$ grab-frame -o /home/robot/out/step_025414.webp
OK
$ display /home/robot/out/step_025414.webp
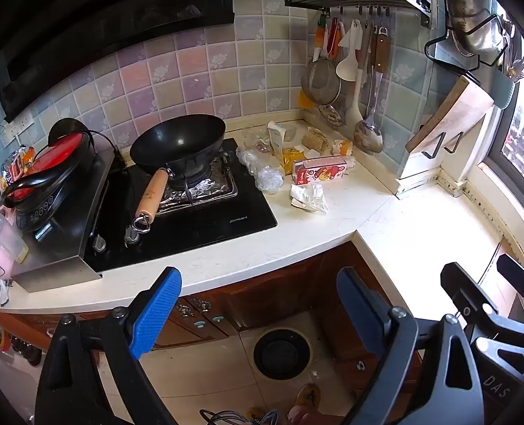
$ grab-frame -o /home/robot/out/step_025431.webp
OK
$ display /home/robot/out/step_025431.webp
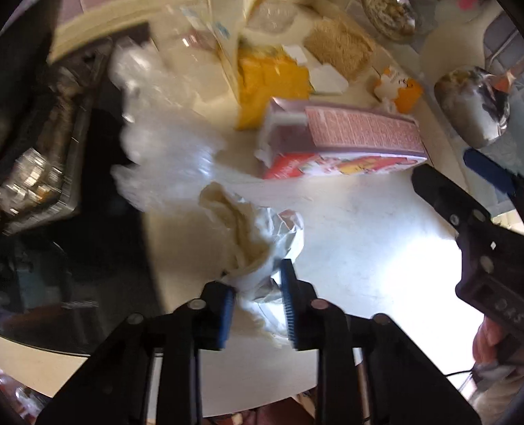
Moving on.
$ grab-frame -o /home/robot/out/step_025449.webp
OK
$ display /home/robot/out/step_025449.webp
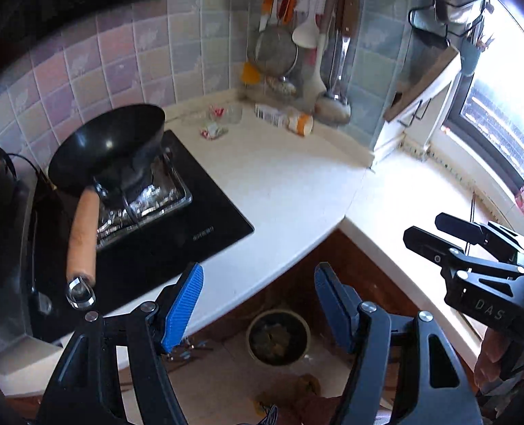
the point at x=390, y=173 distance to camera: 470 mm
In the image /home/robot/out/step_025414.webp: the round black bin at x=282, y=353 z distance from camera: 808 mm
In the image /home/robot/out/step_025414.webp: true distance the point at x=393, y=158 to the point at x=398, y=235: 208 mm
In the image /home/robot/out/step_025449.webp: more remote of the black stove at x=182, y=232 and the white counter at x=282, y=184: the white counter
